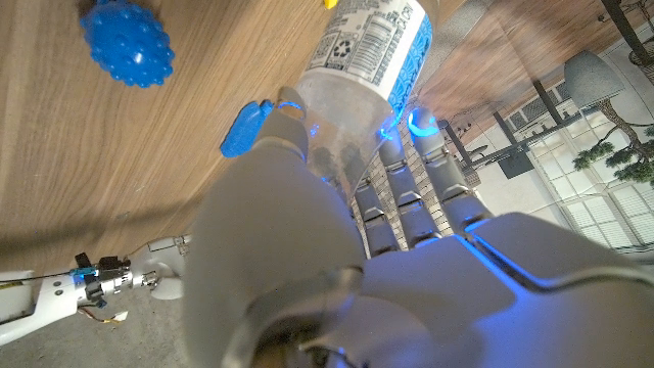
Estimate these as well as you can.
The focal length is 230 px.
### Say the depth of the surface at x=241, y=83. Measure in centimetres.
35.7 centimetres

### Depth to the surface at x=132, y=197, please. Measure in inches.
17.5 inches

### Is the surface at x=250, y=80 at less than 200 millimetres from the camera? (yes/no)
no

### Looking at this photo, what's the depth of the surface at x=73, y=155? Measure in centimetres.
29.6 centimetres

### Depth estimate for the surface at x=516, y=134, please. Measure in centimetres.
57.8 centimetres

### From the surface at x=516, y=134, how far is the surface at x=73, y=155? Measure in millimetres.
867 millimetres

